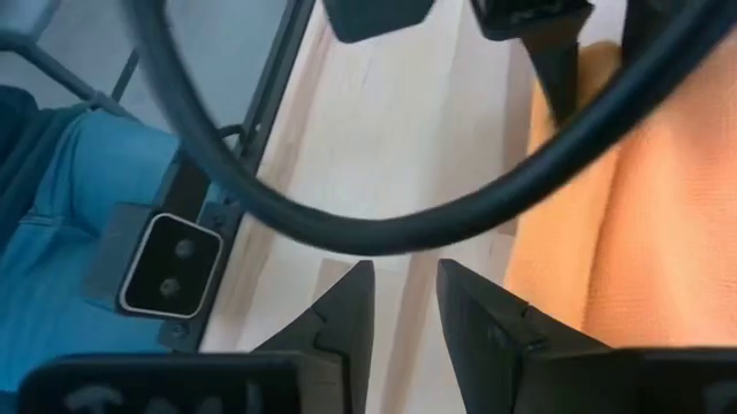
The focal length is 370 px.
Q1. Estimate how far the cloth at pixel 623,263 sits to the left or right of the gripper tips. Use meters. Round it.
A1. Approximately 0.09 meters right.

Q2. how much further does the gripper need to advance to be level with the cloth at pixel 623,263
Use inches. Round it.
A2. It's 1 inch.

